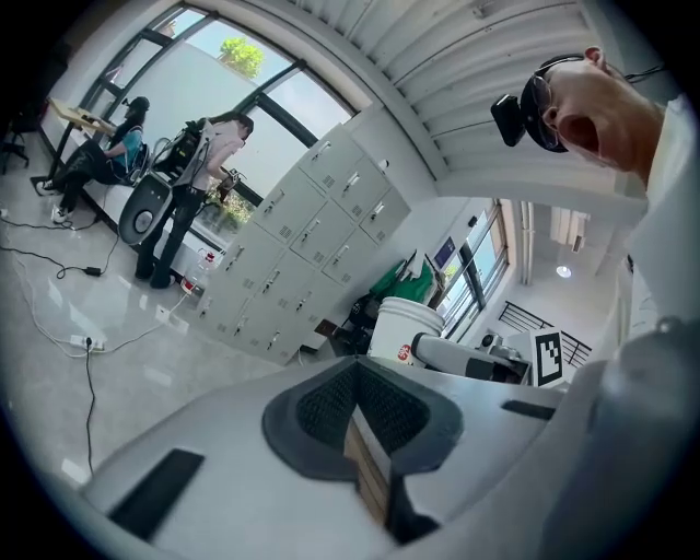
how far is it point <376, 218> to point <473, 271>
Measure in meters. 3.658m.
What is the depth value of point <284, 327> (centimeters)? 130.0cm.
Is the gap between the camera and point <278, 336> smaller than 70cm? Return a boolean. False
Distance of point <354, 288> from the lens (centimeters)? 198.7cm.
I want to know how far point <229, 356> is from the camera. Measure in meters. 1.061m.
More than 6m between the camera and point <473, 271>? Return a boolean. False
